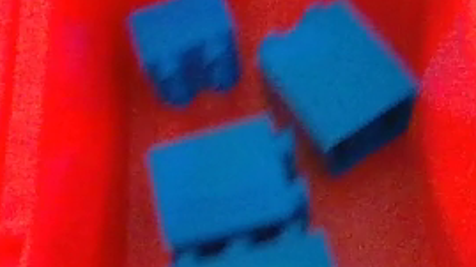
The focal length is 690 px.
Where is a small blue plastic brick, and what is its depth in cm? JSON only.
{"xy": [349, 92], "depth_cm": 20.2}
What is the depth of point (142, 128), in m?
0.25
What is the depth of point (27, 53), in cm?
17.7
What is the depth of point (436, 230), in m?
0.20
